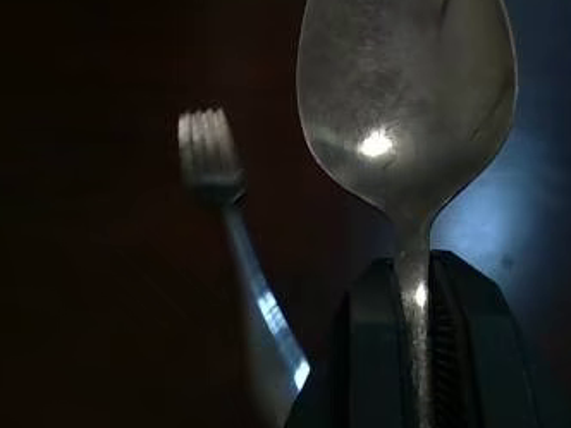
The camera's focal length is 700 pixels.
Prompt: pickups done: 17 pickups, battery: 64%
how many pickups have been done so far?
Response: 17 pickups

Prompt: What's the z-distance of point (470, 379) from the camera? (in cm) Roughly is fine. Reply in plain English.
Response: Around 8 cm.

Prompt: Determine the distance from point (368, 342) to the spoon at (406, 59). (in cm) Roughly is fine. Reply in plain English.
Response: I'd say 7 cm.

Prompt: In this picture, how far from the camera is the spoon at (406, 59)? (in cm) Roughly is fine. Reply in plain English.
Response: It's roughly 13 cm from the lens.

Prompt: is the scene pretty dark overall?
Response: yes, it's quite dark

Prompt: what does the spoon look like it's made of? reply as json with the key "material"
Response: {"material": "metal"}

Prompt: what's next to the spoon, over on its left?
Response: a fork is next to the spoon, on its left.

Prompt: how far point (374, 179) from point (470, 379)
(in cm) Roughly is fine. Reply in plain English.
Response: roughly 6 cm

